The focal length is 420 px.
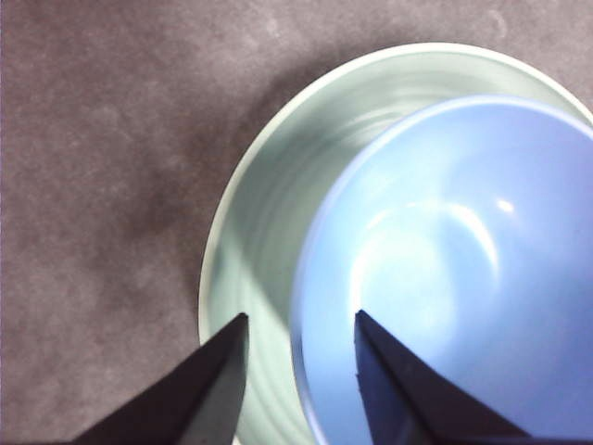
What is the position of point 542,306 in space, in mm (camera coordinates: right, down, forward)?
(98, 34, 174)

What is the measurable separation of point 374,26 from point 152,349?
0.165 m

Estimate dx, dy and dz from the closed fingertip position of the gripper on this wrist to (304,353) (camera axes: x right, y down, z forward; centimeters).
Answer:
(-0.1, 1.1, 0.8)

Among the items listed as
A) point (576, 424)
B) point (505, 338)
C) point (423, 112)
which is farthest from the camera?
point (505, 338)

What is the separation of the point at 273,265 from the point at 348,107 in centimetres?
7.0

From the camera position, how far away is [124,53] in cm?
16.2

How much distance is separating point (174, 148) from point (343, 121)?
68 millimetres

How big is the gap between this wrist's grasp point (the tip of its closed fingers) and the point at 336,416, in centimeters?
3.5

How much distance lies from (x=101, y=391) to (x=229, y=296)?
0.193 feet

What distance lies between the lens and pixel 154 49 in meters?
0.165

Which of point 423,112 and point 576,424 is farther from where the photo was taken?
point 576,424

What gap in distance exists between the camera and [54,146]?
154mm

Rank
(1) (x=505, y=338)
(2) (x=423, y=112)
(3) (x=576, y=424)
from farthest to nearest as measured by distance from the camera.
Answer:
1. (1) (x=505, y=338)
2. (3) (x=576, y=424)
3. (2) (x=423, y=112)

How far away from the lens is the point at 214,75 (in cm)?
17.0

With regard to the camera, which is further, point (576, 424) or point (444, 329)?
point (444, 329)

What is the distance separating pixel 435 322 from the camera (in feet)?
0.597

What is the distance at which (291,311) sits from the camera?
12.1 centimetres

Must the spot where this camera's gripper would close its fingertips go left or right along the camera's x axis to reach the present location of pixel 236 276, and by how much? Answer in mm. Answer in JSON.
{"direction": "left", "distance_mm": 26}

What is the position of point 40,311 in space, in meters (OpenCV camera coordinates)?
(-0.094, 0.032, 0.151)

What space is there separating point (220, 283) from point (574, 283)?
138 mm

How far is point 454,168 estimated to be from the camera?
167 mm

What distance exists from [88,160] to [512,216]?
6.65 inches

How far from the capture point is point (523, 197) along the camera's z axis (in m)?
0.170

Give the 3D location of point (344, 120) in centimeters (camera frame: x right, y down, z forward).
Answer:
(1.7, -4.2, 17.1)

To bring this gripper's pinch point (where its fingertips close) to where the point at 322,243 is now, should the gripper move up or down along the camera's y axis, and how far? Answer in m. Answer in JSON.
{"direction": "up", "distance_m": 0.022}

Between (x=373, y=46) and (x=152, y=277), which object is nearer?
(x=152, y=277)

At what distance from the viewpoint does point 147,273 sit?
0.161m
